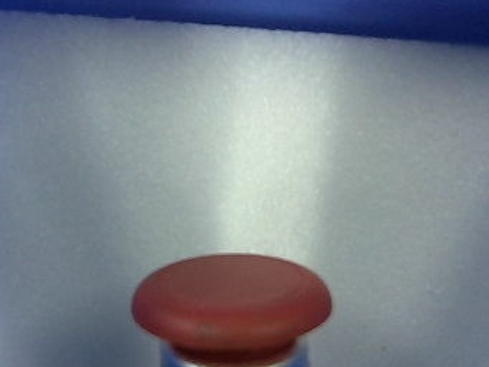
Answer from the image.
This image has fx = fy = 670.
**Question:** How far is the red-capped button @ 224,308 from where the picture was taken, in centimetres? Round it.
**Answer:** About 13 centimetres.

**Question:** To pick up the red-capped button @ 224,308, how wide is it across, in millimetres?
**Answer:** The red-capped button @ 224,308: about 42 millimetres.

